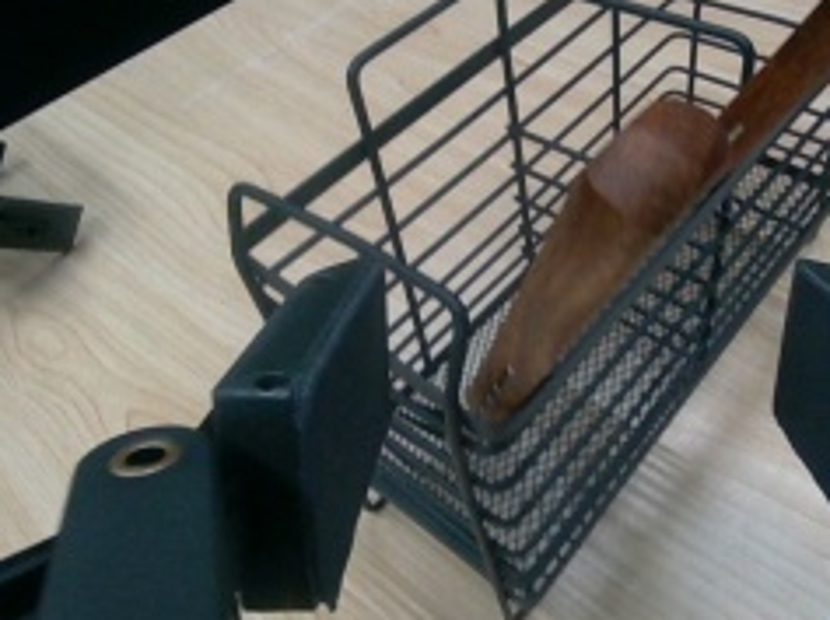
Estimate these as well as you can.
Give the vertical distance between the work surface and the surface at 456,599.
0.000m
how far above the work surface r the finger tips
0.156m
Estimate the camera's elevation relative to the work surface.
0.245m
